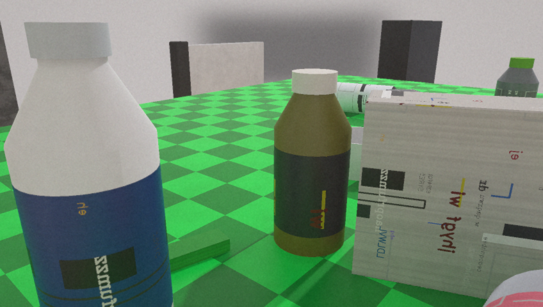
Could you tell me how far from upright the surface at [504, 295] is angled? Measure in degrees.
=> 42°
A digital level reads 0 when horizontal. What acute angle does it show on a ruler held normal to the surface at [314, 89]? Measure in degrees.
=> 0°
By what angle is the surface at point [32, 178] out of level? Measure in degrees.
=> 90°
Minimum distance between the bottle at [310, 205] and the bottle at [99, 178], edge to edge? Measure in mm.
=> 88 mm
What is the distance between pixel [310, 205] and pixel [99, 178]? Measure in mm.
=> 143 mm
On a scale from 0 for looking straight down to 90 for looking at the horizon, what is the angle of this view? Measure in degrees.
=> 71°
